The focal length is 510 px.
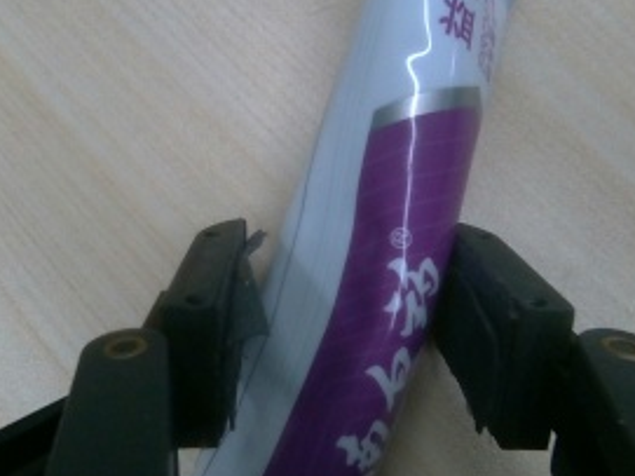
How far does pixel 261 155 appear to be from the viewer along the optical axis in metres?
0.118

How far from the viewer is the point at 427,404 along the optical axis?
0.113 m

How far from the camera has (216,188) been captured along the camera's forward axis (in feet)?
0.385

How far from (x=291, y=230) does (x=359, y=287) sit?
18mm

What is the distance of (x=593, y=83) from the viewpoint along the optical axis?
0.118 metres

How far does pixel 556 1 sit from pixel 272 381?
0.351 ft

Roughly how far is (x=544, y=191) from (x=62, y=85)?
0.381ft

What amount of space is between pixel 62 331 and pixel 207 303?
0.065 m

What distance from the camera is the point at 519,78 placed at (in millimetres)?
118

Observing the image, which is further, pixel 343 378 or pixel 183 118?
pixel 183 118

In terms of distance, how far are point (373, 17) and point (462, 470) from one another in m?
0.094

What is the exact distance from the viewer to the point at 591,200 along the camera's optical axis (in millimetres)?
116

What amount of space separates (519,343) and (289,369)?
0.035m

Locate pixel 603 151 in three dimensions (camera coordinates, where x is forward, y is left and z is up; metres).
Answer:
(0.117, -0.064, 0.020)

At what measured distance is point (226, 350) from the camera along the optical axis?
0.241ft

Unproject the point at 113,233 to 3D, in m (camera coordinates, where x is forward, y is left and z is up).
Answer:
(0.117, 0.048, 0.001)

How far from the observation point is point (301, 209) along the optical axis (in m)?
0.090

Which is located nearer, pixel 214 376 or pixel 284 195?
pixel 214 376

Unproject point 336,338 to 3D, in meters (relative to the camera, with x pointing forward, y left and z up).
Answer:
(0.080, -0.003, -0.016)

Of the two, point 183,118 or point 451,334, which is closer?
point 451,334

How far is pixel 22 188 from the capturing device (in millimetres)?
118
